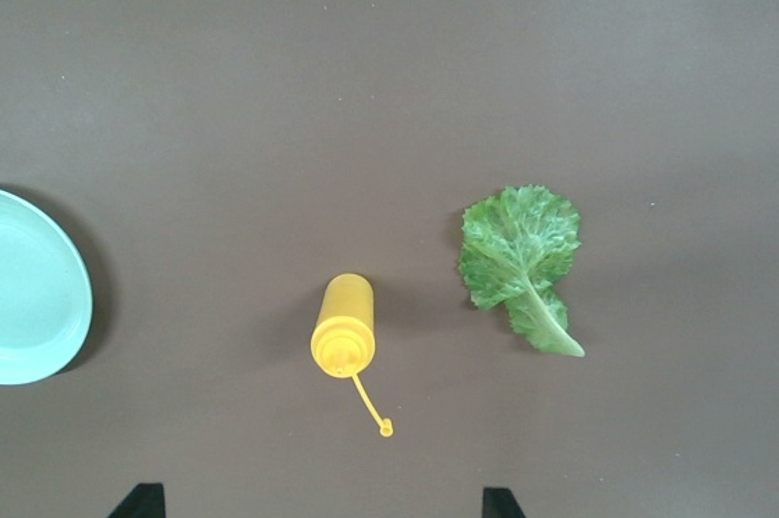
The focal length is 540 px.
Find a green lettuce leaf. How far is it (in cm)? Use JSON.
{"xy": [520, 231], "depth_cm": 49.2}
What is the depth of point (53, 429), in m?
0.583
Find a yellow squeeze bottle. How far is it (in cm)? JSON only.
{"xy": [343, 343], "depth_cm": 38.5}
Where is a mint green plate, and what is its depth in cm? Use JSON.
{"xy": [3, 287], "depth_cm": 52.6}
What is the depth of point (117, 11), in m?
0.450
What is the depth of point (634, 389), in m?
0.559
